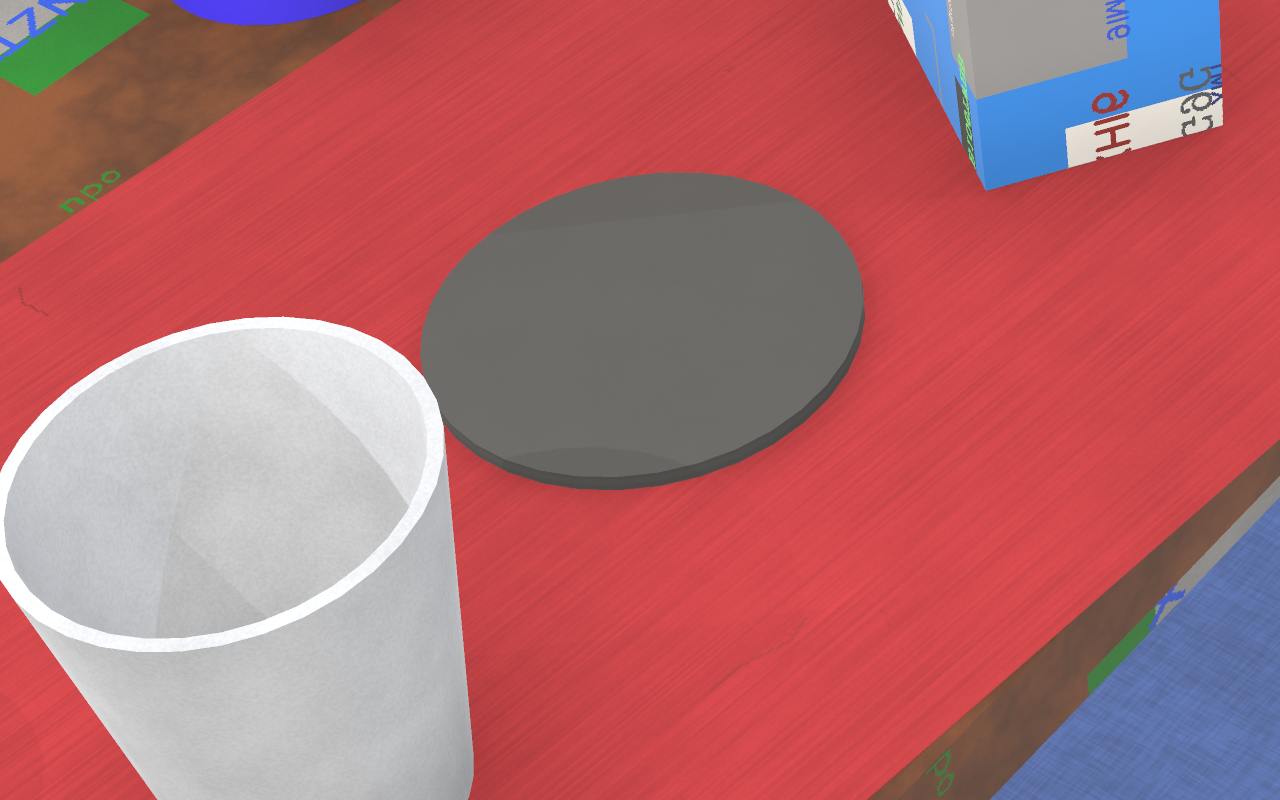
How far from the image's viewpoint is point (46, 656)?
0.619 m

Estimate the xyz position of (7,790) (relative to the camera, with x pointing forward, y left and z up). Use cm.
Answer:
(59.3, 12.6, -7.8)

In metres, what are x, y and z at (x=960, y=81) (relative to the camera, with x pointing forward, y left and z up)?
(0.670, -0.072, 0.072)

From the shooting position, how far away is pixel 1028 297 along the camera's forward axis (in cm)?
64.9

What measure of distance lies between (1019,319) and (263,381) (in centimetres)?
17.8

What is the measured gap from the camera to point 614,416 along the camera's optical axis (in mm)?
637

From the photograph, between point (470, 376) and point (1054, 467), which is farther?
point (470, 376)

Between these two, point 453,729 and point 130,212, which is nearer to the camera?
point 453,729

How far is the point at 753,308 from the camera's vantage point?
655 mm

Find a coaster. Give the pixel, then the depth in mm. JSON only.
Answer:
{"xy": [643, 330], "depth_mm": 656}

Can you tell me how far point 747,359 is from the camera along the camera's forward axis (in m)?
0.644

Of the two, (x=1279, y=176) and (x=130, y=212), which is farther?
(x=130, y=212)

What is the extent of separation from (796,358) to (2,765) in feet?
0.614

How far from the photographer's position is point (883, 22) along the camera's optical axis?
729mm

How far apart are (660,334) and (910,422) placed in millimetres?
62

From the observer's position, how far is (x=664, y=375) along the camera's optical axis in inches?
25.36

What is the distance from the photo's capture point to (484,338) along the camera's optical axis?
0.662m

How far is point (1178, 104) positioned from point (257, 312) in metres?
0.216
